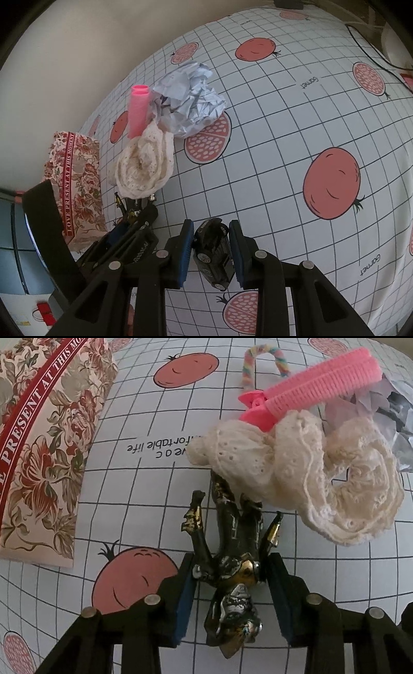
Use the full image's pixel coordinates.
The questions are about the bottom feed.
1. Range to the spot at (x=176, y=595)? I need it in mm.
85 mm, roughly.
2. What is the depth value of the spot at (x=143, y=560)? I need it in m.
Roughly 0.135 m from the viewpoint.
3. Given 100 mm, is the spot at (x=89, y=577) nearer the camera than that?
Nope
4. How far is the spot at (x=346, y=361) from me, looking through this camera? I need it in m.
Approximately 0.086 m.
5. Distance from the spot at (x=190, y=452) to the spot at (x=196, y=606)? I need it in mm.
I get 89 mm.
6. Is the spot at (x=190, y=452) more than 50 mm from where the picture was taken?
Yep
